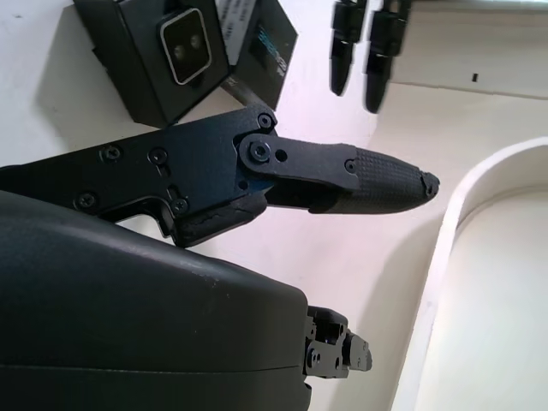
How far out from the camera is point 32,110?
0.195m

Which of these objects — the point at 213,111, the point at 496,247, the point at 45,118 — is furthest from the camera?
the point at 496,247

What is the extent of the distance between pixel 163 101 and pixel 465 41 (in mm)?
1209

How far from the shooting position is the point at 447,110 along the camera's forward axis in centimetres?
99.1

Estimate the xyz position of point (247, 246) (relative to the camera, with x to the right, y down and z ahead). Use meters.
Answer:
(-0.048, 0.057, 0.483)

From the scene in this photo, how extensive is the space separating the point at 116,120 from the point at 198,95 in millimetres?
62

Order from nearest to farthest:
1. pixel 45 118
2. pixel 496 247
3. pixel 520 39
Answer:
pixel 45 118 → pixel 496 247 → pixel 520 39

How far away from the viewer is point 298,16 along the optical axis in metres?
0.449

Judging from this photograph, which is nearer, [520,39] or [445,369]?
[445,369]

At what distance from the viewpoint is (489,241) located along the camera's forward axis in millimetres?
642

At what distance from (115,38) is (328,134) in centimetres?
51.2

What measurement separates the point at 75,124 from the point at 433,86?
3.755ft

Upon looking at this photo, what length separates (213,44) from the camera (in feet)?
0.864

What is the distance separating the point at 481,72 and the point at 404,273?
2.558 feet

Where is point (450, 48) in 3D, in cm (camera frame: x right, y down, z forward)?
(56.8, -52.8, 111.6)

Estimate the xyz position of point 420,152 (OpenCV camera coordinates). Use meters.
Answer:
(0.373, -0.143, 0.896)

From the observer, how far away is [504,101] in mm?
971

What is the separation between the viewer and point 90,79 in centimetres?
22.1

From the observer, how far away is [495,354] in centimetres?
51.5

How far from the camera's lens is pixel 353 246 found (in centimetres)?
76.9

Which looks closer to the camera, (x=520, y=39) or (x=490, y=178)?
(x=490, y=178)

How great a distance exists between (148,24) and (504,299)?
0.646 m

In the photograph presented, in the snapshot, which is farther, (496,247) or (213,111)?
(496,247)
